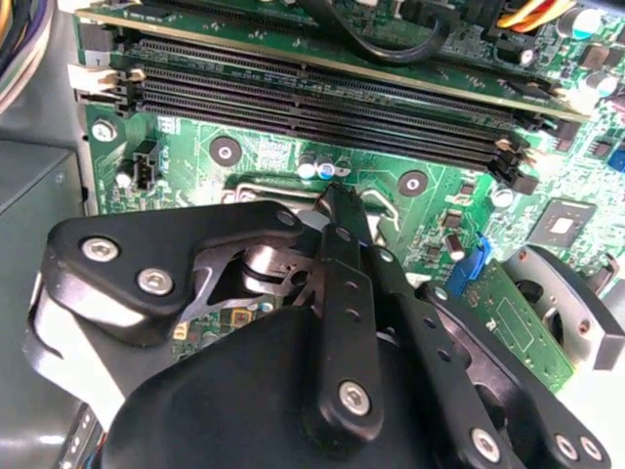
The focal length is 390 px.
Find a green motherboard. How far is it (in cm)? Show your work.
Pixel: (456, 199)
Opposite edges: (88, 139), (618, 150)
Size in pixels = √((618 - 88)² + (150 - 139)²) = 530 px
Physical size ≈ 20.5 cm
Distance from the camera = focal length × physical size / size in pixels = 390 × 20.5 / 530 = 15.1 cm
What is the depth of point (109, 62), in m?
0.13
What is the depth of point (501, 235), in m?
0.17
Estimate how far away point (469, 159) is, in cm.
14.7
